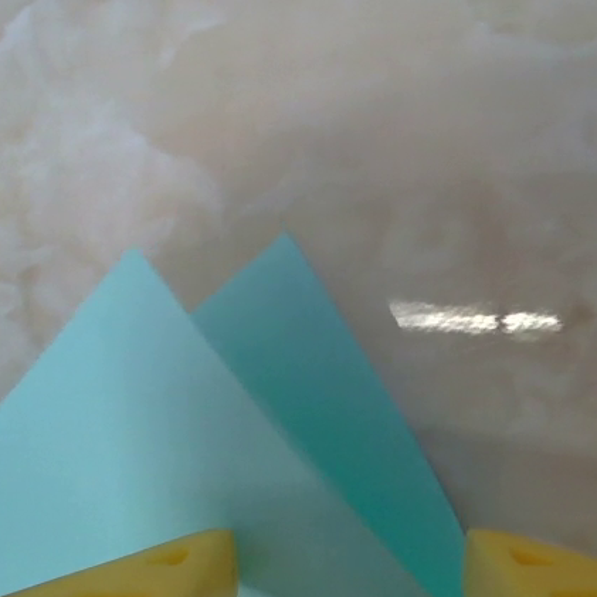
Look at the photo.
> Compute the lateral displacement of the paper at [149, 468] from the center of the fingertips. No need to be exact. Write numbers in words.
left five centimetres
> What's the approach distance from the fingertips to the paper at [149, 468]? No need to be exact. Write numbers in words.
four centimetres
